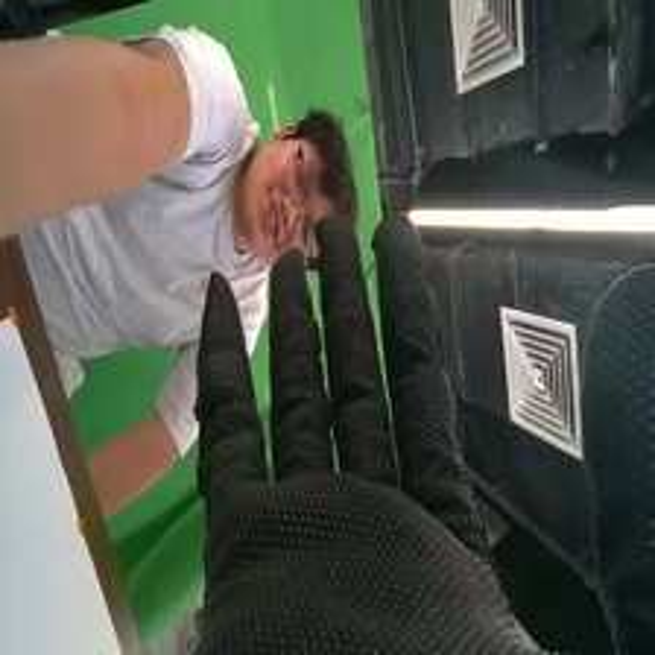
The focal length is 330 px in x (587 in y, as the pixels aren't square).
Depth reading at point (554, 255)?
From the look of it, point (554, 255) is 1.52 m from the camera.

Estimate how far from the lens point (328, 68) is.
Point (328, 68) has a depth from the camera of 1.28 m.

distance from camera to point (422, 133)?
Along the camera's viewing axis, point (422, 133) is 2.08 m out.

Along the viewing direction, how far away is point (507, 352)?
Looking through the camera, point (507, 352) is about 1.83 m away.

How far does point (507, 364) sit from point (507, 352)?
Between point (507, 352) and point (507, 364), the distance is 0.04 m.

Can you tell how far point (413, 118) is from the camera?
From the viewpoint of this photo, point (413, 118) is 2.11 m away.

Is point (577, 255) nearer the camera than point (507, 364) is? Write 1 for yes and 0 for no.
1

